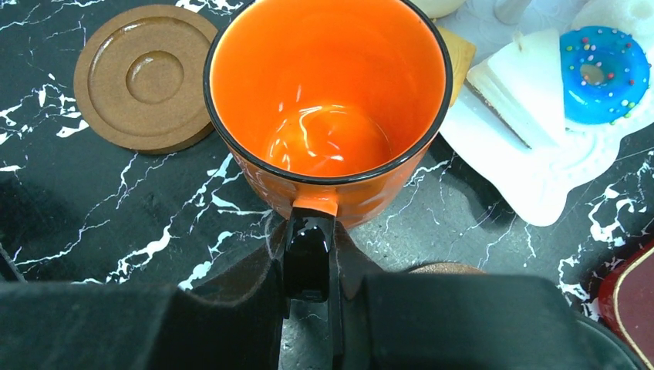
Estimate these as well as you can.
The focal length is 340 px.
Prompt: Tell me the distance between the camera and pixel (162, 112).
1) 48.8 centimeters
2) 104.7 centimeters
3) 224.3 centimeters
4) 22.8 centimeters
Response: 4) 22.8 centimeters

Prompt: What's the distance to pixel (313, 324) from the camera position?
1) 46.6 centimeters
2) 21.5 centimeters
Response: 2) 21.5 centimeters

Prompt: Depth to pixel (573, 270), please.
1) 22.6 centimeters
2) 92.4 centimeters
3) 57.8 centimeters
4) 36.1 centimeters
Response: 1) 22.6 centimeters

Prompt: Distance from camera to pixel (622, 24): does it exceed 12 centimeters?
1) No
2) Yes
Response: 2) Yes

Prompt: What's the camera depth reading for pixel (557, 259)?
1) 44.9 centimeters
2) 11.4 centimeters
3) 22.7 centimeters
Response: 3) 22.7 centimeters

Prompt: Report the depth value at pixel (561, 174).
1) 46.6 centimeters
2) 10.4 centimeters
3) 22.0 centimeters
4) 98.5 centimeters
Response: 3) 22.0 centimeters

Prompt: From where this photo was taken, how far away is pixel (460, 213)?
1) 23.1 centimeters
2) 14.7 centimeters
3) 36.3 centimeters
4) 57.0 centimeters
Response: 1) 23.1 centimeters

